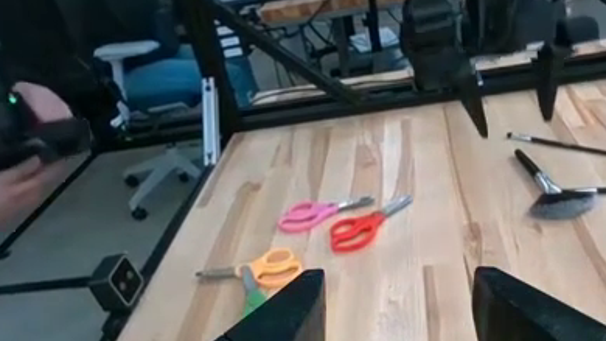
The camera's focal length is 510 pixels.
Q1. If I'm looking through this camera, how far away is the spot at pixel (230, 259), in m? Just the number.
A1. 0.60

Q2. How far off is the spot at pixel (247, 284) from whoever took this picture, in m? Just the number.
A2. 0.55

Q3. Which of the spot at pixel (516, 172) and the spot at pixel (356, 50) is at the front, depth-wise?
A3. spot at pixel (516, 172)

